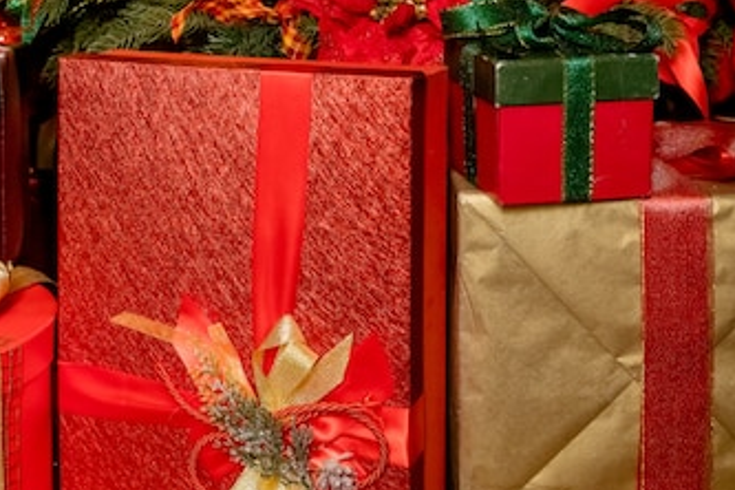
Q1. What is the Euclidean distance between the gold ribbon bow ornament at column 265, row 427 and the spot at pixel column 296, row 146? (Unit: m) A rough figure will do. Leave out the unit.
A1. 0.2

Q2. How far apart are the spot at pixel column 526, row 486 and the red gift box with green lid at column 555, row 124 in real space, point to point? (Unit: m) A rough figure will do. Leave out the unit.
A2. 0.3

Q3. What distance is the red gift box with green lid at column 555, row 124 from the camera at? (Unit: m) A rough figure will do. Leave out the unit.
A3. 1.6

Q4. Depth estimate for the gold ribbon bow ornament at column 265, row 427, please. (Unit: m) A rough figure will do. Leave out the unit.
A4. 1.6

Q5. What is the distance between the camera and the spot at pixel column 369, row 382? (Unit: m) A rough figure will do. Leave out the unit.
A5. 1.6

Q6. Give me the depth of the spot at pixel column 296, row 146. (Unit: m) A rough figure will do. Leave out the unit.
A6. 1.6

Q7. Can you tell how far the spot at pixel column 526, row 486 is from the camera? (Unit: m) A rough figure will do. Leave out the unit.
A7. 1.6

